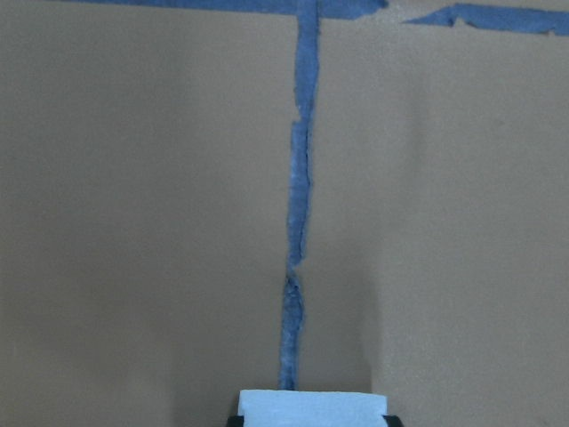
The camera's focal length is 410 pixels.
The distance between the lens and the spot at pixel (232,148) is 17.4 cm.
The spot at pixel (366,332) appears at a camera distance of 17.8 cm.
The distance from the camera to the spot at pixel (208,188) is 17.4 cm.
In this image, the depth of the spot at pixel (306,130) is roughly 17.5 cm.
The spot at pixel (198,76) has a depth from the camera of 17.3 cm.
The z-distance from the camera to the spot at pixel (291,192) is 17.5 cm.
